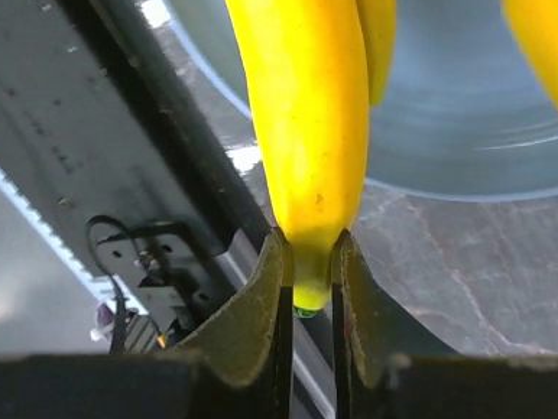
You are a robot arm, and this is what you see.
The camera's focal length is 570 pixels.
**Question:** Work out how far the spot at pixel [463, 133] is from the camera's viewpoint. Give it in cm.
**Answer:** 20.6 centimeters

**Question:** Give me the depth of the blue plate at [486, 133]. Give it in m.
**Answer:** 0.203 meters

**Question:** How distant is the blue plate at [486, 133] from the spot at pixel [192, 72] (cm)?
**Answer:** 12.5 centimeters

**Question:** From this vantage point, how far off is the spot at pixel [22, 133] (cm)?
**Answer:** 30.7 centimeters

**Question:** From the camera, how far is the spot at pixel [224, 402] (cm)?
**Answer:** 4.3 centimeters

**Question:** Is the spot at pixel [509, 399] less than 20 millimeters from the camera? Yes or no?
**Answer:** no

